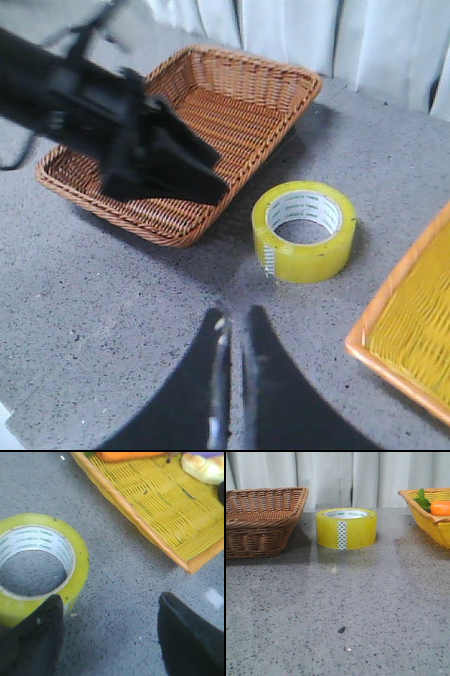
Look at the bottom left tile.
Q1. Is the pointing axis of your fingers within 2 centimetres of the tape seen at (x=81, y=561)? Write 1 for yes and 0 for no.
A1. 0

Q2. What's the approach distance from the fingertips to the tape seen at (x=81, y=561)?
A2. About 6.1 inches.

